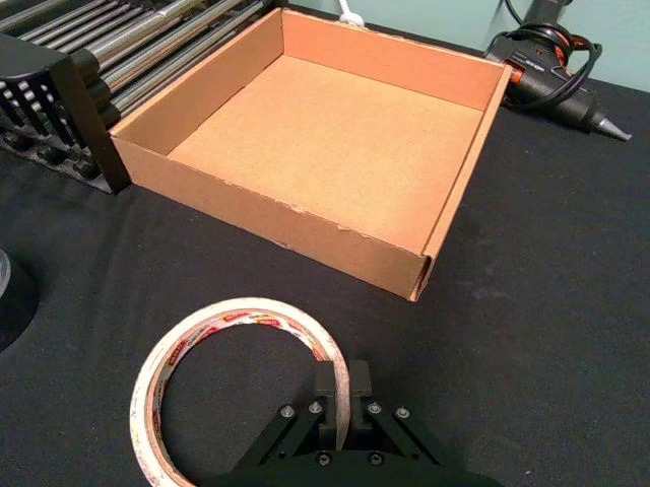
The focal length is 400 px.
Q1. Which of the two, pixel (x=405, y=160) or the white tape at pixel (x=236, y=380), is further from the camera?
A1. Pixel (x=405, y=160) is farther.

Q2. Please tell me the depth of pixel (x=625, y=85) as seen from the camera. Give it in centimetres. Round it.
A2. Its depth is about 36 centimetres.

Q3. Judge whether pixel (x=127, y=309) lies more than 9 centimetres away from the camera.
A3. Yes

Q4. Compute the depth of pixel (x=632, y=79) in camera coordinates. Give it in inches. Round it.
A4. The depth is 14 inches.

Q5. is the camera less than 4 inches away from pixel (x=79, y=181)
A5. No

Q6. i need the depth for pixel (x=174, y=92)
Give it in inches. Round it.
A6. 10 inches, roughly.

